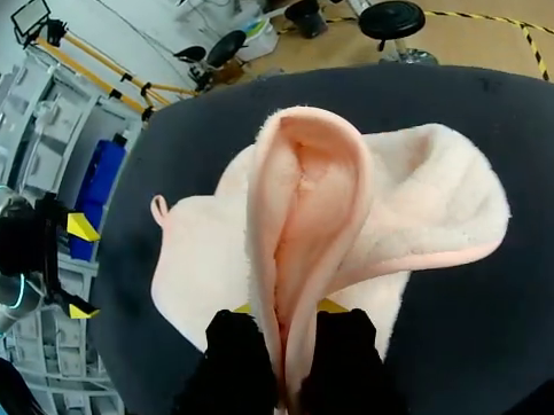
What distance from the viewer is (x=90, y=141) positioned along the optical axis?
145.7 cm

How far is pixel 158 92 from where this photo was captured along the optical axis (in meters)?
1.757

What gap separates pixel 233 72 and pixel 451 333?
205.9cm

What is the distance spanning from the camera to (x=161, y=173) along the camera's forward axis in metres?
0.406

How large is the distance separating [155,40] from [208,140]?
7.194 feet

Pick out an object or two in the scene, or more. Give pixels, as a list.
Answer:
- towel (311, 192)

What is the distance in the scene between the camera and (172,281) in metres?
0.225

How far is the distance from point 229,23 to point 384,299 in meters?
2.668

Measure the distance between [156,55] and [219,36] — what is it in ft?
2.199

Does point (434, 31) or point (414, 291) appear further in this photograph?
point (434, 31)

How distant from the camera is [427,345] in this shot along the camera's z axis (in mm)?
120

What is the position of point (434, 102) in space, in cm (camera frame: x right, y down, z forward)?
(13.7, -9.3, 16.5)

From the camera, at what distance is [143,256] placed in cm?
36.6

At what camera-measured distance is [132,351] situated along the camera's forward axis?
337 mm

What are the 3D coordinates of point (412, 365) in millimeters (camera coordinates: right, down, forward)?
(91, 110, 121)

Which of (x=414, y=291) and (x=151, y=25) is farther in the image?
(x=151, y=25)

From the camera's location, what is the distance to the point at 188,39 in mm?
1839

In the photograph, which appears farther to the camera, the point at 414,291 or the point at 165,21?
the point at 165,21
